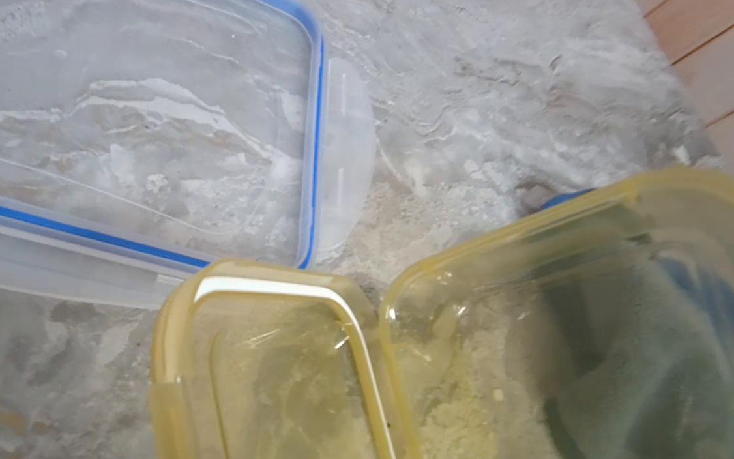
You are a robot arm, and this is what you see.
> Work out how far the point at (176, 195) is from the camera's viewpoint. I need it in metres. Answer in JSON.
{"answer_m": 0.170}
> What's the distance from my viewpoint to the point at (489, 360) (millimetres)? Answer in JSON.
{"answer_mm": 238}
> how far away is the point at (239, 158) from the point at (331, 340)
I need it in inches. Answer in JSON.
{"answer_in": 3.4}
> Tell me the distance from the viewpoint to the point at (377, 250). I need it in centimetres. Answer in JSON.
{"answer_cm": 22.2}
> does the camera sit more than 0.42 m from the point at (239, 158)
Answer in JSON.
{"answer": false}
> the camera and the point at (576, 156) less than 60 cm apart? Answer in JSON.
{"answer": true}
